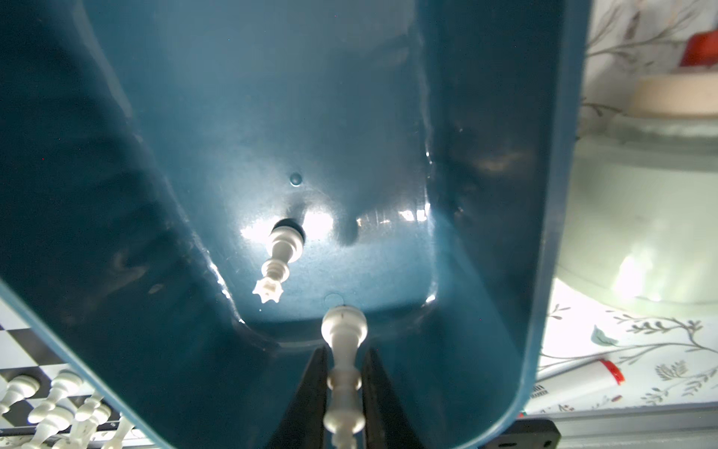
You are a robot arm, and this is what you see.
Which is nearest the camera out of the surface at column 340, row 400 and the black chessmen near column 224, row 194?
The camera can't see the black chessmen from here.
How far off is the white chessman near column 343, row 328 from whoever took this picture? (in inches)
Around 4.1 inches.
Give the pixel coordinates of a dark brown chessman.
I'd need a view that shows the dark brown chessman, and this one doesn't.
